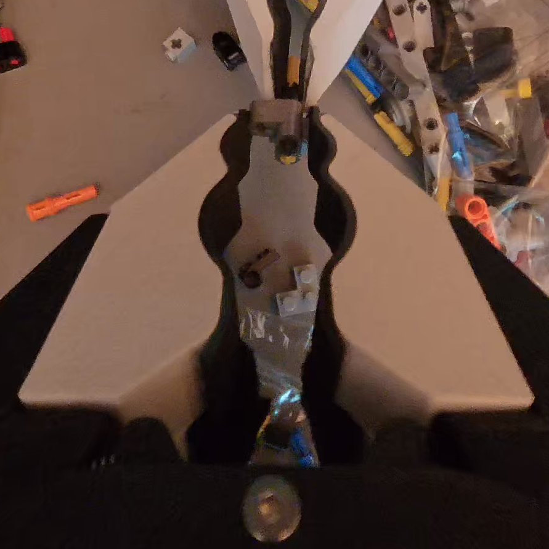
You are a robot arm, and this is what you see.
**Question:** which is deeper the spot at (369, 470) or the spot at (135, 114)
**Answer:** spot at (135, 114)

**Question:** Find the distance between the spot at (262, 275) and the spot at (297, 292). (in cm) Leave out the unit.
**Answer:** 1.4

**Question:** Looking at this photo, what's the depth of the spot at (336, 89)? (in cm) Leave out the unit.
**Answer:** 19.1

